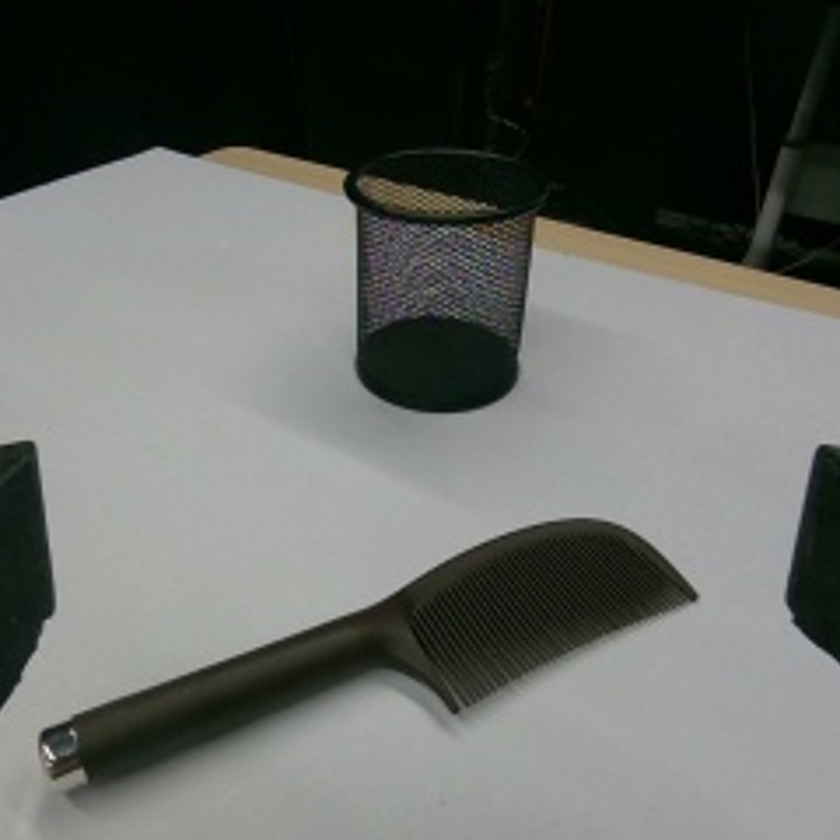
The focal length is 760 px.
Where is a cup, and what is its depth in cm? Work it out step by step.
Position in the image: (425, 348)
Endpoints: (446, 148), (446, 411)
Size in pixels = 411 - 148 = 263 px
Actual size ≈ 12.7 cm
Distance from the camera = focal length · actual size / size in pixels = 760 · 12.7 / 263 = 36.7 cm
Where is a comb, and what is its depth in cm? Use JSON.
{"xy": [558, 586], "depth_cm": 26.4}
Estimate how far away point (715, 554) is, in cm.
28.4
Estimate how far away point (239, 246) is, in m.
0.52
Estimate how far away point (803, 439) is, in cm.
33.9
